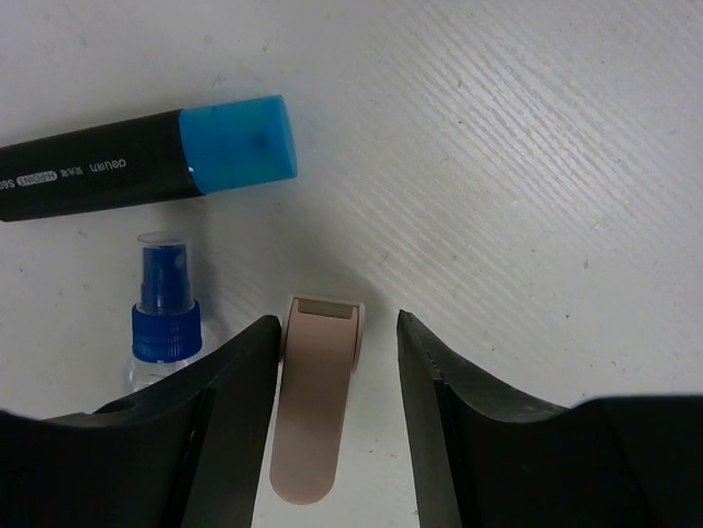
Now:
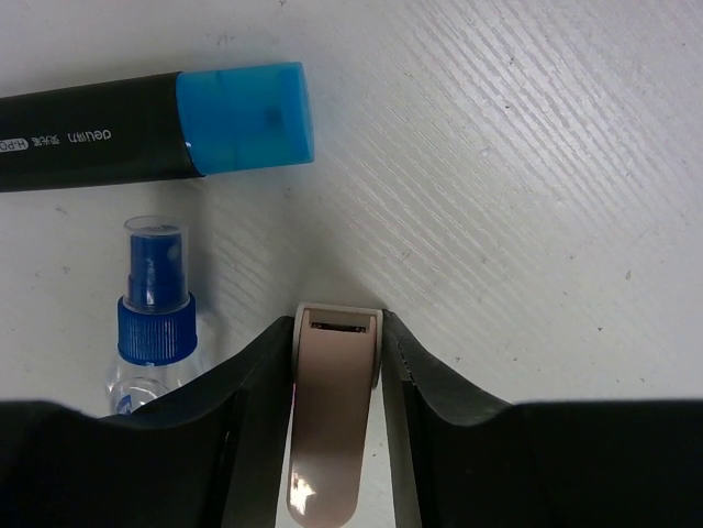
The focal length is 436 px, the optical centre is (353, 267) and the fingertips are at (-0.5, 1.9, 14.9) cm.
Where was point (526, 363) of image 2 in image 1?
[504, 352]
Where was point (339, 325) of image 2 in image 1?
[324, 314]
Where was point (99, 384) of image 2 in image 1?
[116, 383]
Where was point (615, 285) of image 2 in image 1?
[576, 274]
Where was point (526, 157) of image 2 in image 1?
[482, 164]
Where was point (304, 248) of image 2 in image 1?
[294, 255]
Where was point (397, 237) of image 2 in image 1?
[375, 241]
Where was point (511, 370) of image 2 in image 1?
[490, 359]
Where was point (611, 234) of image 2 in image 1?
[565, 228]
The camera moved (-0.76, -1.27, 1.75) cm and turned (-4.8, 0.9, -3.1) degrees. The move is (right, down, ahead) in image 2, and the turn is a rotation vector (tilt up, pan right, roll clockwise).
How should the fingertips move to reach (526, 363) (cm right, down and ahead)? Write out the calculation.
In image 1: (504, 352)
Lens distortion: small
Corrected for the turn = (504, 352) rotated by (4.8, -0.9, 3.1) degrees = (491, 322)
Parallax in y = 322 - 363 = -41 px
Pixels from centre = 322 - 267 = 55 px
Depth = (focal length × move down - pixels from centre × move ahead) / parallax = (436 × (-1.27) - 55 × 1.75) / (-41) = (-553.72 - 96.25) / (-41) = -649.97 / (-41) = 15.9 cm
Right of the camera = (x - centre x) × depth / focal length = (526 - 353) × 15.9 / 436 = 6.3 cm
Down from the camera = (y - centre y) × depth / focal length = (363 - 267) × 15.9 / 436 = 3.5 cm
Offset = (right, down, depth) - fingertips = (6.3, 3.5, 15.9) - (-0.5, 1.9, 14.9) = (6.8, 1.6, 1.0) cm
Is that point where the fingertips would close? no
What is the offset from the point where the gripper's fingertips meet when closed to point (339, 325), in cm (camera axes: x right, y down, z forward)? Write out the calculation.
In image 1: (324, 314)
Lens distortion: small
Corrected for the turn = (324, 314) rotated by (4.8, -0.9, 3.1) degrees = (316, 276)
Parallax in y = 276 - 325 = -49 px
Pixels from centre = 276 - 267 = 9 px
Depth = (focal length × move down - pixels from centre × move ahead) / parallax = (436 × (-1.27) - 9 × 1.75) / (-49) = (-553.72 - 15.75) / (-49) = -569.47 / (-49) = 11.6 cm
Right of the camera = (x - centre x) × depth / focal length = (339 - 353) × 11.6 / 436 = -0.4 cm
Down from the camera = (y - centre y) × depth / focal length = (325 - 267) × 11.6 / 436 = 1.5 cm
Offset = (right, down, depth) - fingertips = (-0.4, 1.5, 11.6) - (-0.5, 1.9, 14.9) = (0.1, -0.4, -3.3) cm
Is that point where the fingertips would close? no
